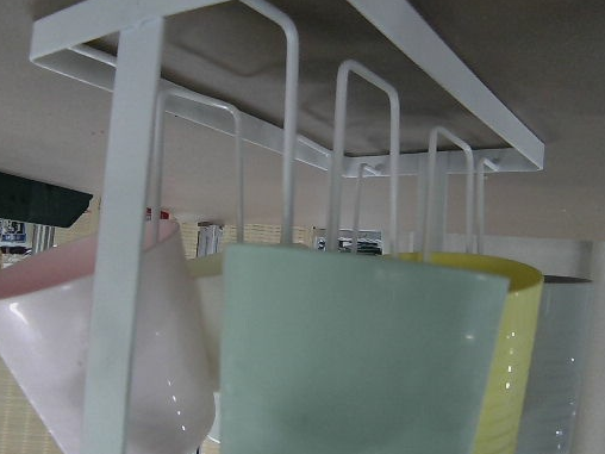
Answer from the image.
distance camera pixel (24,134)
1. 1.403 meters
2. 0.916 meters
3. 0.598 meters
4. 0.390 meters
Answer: 4. 0.390 meters
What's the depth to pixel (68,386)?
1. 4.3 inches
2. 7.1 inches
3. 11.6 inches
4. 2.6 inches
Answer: 2. 7.1 inches
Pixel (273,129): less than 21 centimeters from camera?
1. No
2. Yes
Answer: 1. No
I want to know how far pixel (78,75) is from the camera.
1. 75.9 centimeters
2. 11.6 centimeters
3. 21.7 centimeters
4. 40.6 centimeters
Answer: 3. 21.7 centimeters
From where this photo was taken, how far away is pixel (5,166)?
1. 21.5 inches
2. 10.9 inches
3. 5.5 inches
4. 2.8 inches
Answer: 1. 21.5 inches
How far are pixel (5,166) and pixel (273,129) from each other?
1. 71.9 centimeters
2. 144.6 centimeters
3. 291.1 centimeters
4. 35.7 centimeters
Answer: 4. 35.7 centimeters
